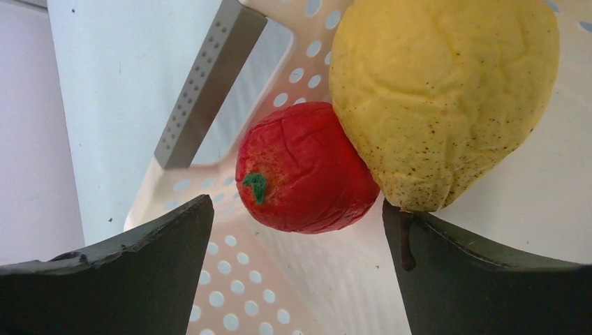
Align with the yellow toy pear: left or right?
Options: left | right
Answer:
right
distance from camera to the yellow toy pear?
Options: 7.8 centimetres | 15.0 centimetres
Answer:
7.8 centimetres
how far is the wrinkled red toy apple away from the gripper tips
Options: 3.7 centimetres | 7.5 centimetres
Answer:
3.7 centimetres
